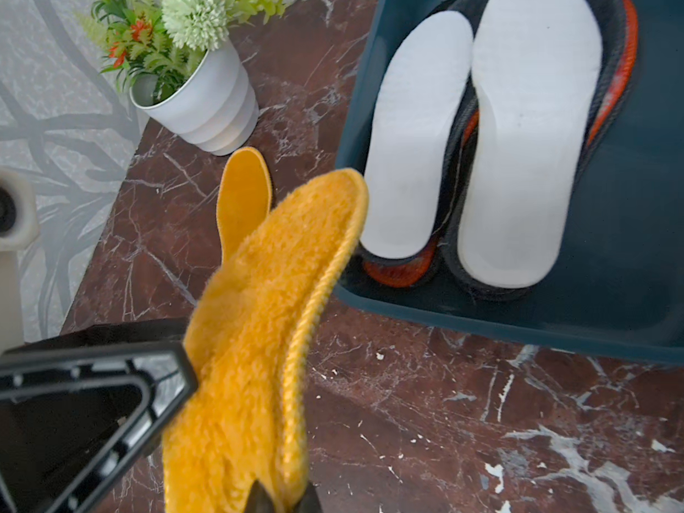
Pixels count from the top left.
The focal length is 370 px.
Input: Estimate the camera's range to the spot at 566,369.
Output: 27.6 centimetres
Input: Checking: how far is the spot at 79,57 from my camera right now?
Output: 55.4 centimetres
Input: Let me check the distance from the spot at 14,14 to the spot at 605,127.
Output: 70.6 centimetres
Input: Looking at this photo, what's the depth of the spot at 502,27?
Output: 32.4 centimetres
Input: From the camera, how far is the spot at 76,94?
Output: 55.5 centimetres
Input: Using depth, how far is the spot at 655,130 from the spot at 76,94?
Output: 71.0 centimetres
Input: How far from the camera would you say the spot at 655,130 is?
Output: 31.0 centimetres
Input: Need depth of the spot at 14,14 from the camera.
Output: 47.3 centimetres
